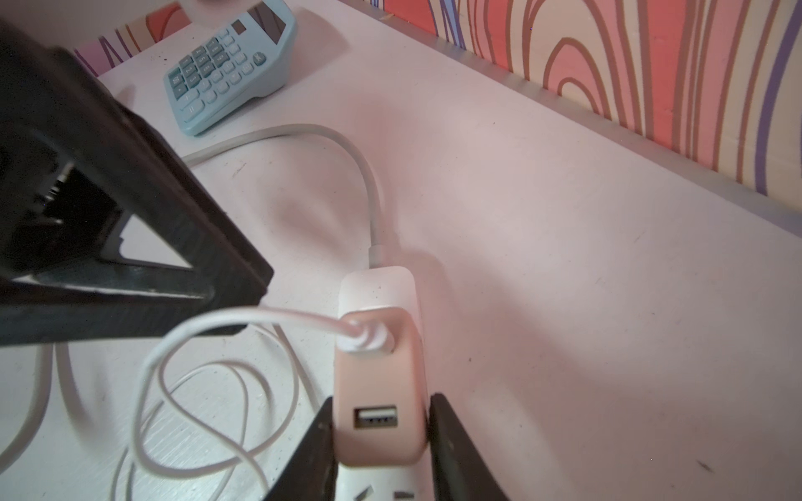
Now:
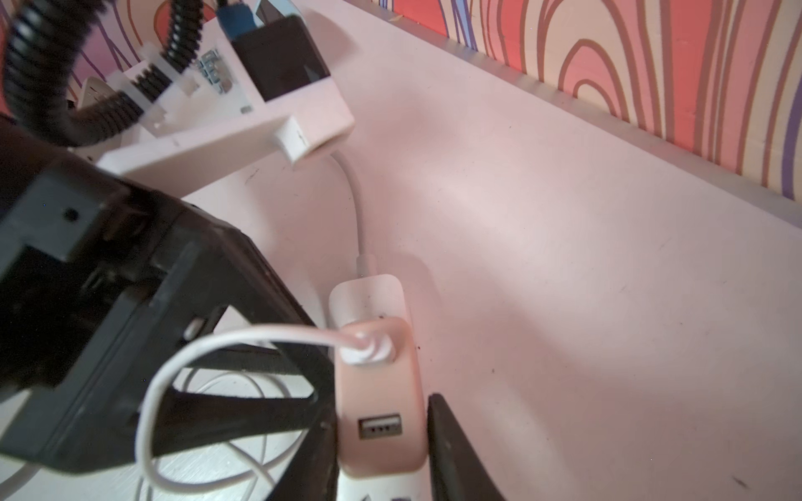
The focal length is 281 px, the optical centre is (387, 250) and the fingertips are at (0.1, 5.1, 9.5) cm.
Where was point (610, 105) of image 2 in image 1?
[593, 102]
